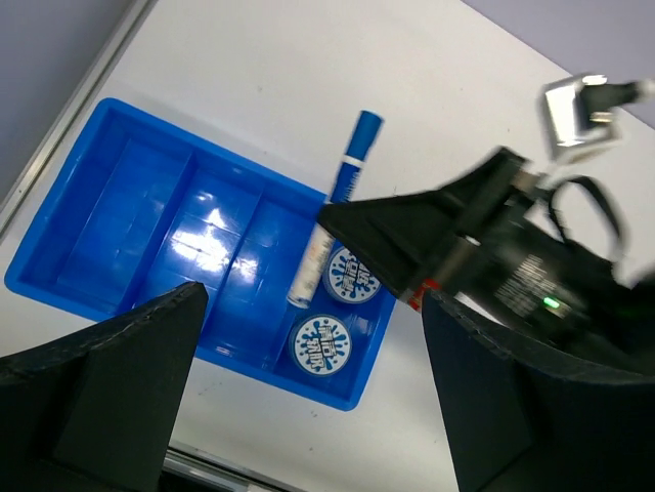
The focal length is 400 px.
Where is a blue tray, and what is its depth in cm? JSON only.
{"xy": [150, 209], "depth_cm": 45.5}
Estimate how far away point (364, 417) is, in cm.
49.3
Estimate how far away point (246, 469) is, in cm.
45.5
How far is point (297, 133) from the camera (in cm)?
51.1
